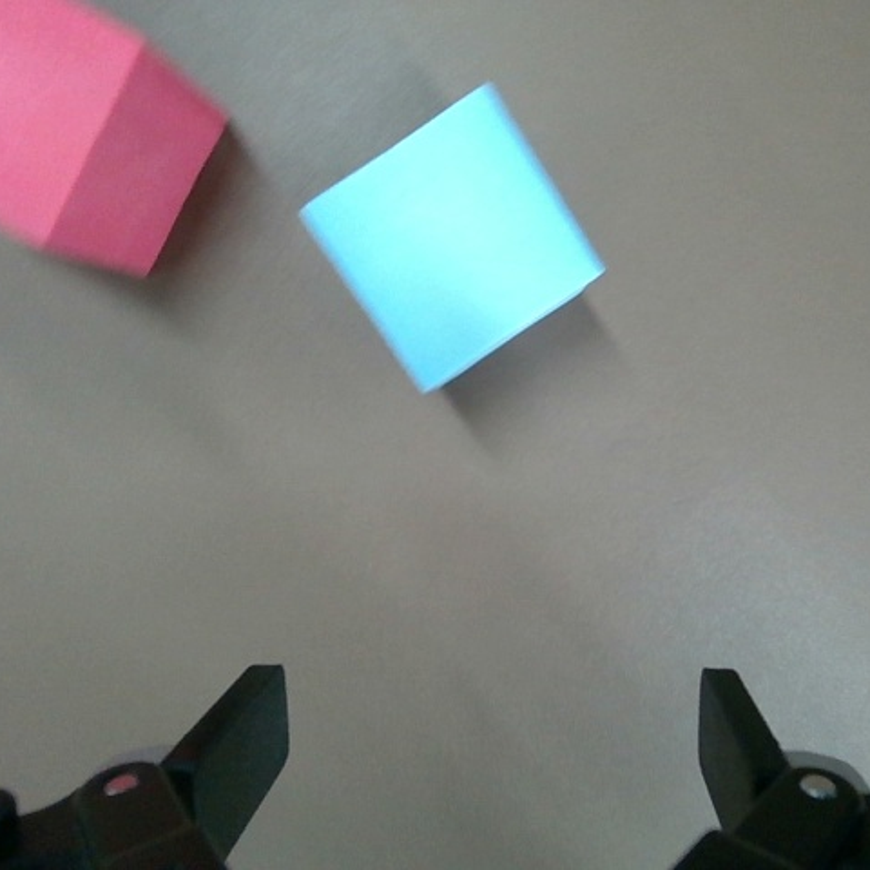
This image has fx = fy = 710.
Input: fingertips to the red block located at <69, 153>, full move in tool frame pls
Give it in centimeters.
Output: The hand-frame displacement from the fingertips to the red block located at <69, 153> is 11.4cm left, 13.7cm up and 3.3cm forward.
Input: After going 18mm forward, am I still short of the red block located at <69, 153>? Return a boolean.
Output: True
